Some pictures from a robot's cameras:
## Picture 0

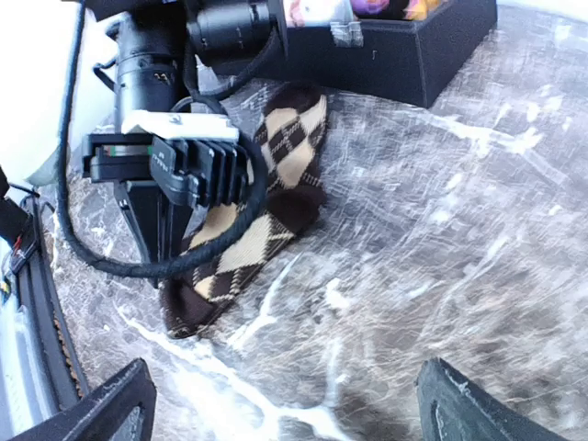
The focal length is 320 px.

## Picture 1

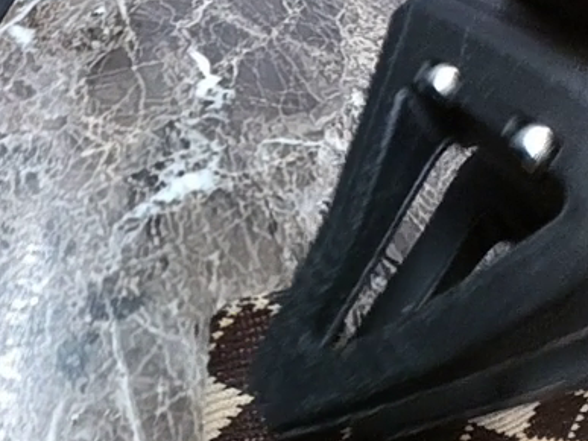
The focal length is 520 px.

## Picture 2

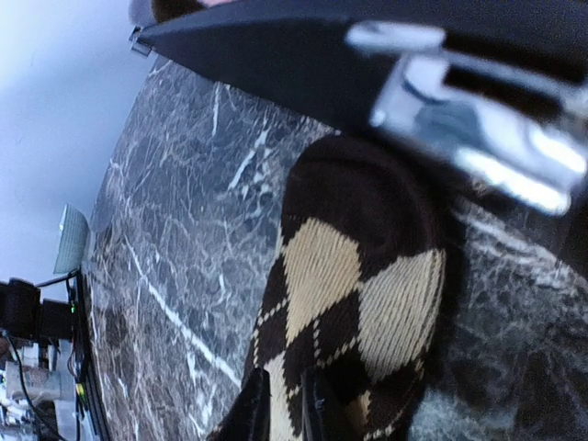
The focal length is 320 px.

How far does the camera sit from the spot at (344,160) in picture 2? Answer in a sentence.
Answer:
The z-distance from the camera to the spot at (344,160) in picture 2 is 101 millimetres.
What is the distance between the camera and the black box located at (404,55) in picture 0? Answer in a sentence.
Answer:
The image puts the black box located at (404,55) in picture 0 at a depth of 204 millimetres.
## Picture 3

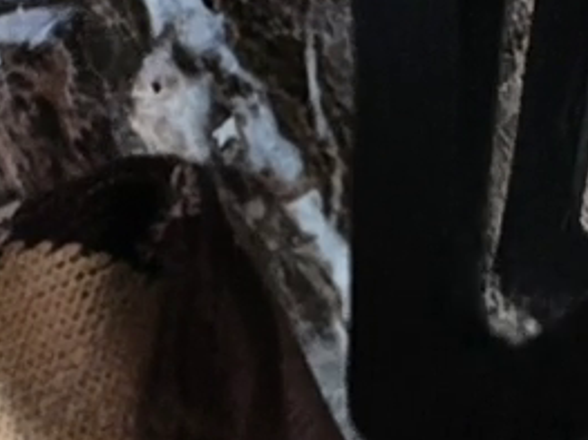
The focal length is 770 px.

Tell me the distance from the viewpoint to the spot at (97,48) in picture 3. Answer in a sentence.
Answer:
In camera coordinates, the spot at (97,48) in picture 3 has a depth of 86 millimetres.
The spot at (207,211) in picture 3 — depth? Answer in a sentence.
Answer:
The depth at the spot at (207,211) in picture 3 is 89 millimetres.
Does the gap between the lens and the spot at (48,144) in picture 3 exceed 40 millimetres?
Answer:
Yes.
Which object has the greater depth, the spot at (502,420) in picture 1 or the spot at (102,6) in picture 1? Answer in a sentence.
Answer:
Comparing the spot at (502,420) in picture 1 with the spot at (102,6) in picture 1, the object at greater depth is the spot at (102,6) in picture 1.
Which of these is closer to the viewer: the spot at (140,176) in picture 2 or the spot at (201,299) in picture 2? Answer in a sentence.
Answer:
The spot at (140,176) in picture 2 and the spot at (201,299) in picture 2 differ in depth, and the closer of them is the spot at (201,299) in picture 2.
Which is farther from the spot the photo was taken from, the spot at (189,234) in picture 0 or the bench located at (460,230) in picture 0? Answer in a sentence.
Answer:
Between the spot at (189,234) in picture 0 and the bench located at (460,230) in picture 0, the one lying at greater depth is the spot at (189,234) in picture 0.
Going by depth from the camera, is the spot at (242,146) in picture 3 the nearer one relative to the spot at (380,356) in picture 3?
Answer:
No.
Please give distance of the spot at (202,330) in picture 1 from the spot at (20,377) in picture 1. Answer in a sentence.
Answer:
Going straight from the spot at (202,330) in picture 1 to the spot at (20,377) in picture 1 covers 45 millimetres.
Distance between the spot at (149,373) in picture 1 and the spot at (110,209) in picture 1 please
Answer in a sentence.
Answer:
Measured point to point, the spot at (149,373) in picture 1 and the spot at (110,209) in picture 1 are 47 millimetres apart.
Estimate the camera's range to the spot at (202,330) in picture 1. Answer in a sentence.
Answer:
The spot at (202,330) in picture 1 appears at a camera distance of 121 millimetres.
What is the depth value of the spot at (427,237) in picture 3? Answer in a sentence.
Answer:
The spot at (427,237) in picture 3 sits 60 millimetres from the camera.
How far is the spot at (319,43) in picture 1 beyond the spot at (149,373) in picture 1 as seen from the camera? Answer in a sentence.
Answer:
The range offset of the spot at (319,43) in picture 1 beyond the spot at (149,373) in picture 1 is 86 millimetres.
